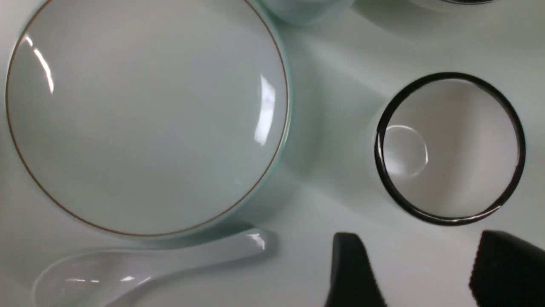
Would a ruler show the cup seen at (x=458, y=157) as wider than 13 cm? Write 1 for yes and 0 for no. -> 0
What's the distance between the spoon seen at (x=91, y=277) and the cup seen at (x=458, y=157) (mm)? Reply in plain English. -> Taking depth into account, the spoon seen at (x=91, y=277) and the cup seen at (x=458, y=157) are 251 mm apart.
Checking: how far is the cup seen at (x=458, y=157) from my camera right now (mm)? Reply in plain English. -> The z-distance from the camera to the cup seen at (x=458, y=157) is 237 mm.
